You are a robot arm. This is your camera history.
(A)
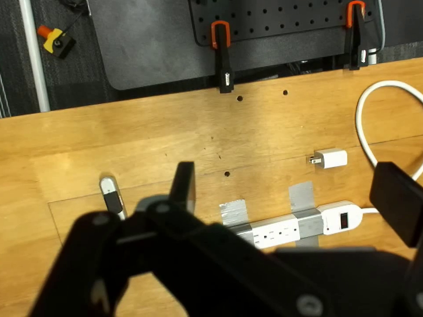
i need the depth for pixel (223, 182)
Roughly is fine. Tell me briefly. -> Maybe 574 mm.
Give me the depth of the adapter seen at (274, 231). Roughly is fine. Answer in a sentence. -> It's 582 mm away.
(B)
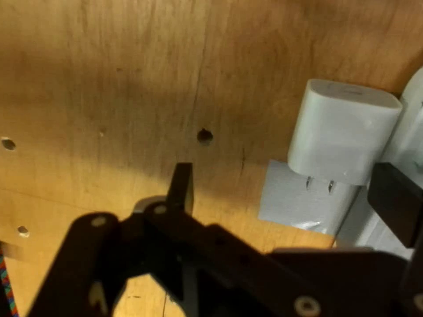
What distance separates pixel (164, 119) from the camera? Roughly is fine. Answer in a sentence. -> It's 195 mm away.
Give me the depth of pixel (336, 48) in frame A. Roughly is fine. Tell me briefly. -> 545 mm from the camera.
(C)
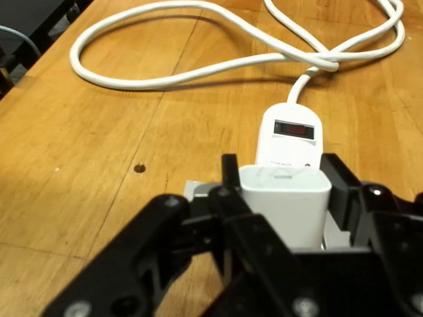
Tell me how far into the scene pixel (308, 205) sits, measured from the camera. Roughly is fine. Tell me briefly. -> About 147 mm.
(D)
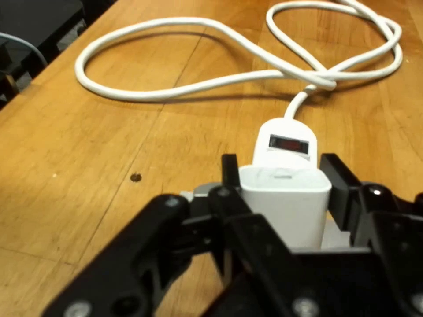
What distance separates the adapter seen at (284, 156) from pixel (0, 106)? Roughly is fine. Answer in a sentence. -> It's about 297 mm.
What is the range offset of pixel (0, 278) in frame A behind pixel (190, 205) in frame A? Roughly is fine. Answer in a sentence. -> That's about 432 mm.
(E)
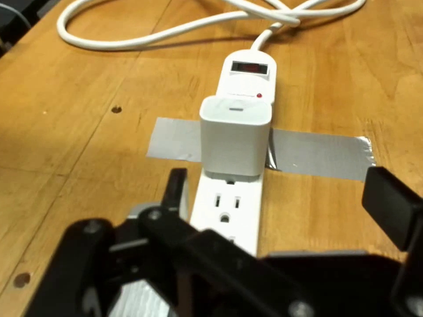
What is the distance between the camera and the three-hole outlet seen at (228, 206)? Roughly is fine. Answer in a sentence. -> It's roughly 212 mm from the lens.
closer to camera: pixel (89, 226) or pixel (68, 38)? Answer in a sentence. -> Pixel (89, 226) is closer.
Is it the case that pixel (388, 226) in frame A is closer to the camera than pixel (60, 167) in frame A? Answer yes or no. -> no
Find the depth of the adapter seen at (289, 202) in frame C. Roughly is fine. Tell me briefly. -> About 147 mm.
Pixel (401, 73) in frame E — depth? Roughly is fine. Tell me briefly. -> 337 mm or so.
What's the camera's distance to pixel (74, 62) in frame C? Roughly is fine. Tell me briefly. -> 349 mm from the camera.
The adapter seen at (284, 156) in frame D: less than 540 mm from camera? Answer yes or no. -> yes
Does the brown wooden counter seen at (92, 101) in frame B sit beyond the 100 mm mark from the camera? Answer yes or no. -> yes
